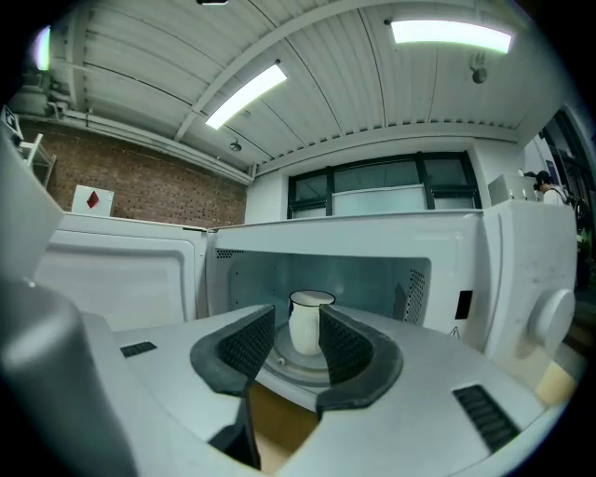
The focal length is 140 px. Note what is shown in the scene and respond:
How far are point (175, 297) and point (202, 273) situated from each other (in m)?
0.066

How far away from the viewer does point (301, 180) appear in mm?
3151

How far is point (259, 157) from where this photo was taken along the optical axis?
113.29 inches

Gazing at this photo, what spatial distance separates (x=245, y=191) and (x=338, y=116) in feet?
8.938

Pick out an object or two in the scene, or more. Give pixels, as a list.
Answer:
- round glass turntable [284, 362]
- white ceramic cup [306, 327]

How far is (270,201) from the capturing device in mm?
3074

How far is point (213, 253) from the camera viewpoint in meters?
0.201

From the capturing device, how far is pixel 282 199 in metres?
2.958

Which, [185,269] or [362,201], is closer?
[185,269]

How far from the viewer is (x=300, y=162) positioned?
2.675 metres

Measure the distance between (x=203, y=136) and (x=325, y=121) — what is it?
2.143 m

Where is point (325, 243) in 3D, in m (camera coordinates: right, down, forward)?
(0.026, 0.006, 0.125)

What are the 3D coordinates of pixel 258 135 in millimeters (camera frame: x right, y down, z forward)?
(-681, -1829, 2178)

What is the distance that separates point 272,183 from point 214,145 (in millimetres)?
1452

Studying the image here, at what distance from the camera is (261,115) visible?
1740 mm

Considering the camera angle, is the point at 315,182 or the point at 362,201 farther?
the point at 315,182

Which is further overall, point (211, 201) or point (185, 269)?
point (211, 201)

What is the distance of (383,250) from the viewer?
105mm
